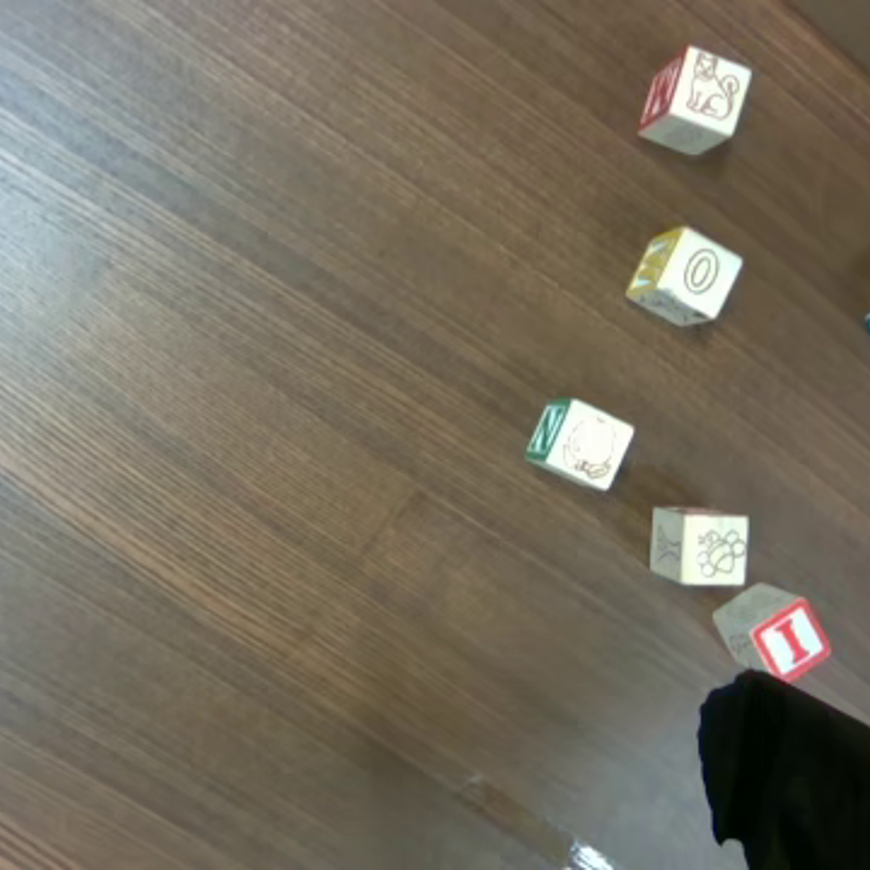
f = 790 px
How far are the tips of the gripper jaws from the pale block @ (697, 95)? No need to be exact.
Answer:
0.33 metres
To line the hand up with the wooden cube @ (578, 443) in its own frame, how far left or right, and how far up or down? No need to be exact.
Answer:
right: 0.10 metres, then down: 0.08 metres
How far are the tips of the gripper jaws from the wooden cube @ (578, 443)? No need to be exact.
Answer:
0.25 metres
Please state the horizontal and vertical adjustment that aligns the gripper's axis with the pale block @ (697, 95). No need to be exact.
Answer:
right: 0.15 metres, then up: 0.06 metres
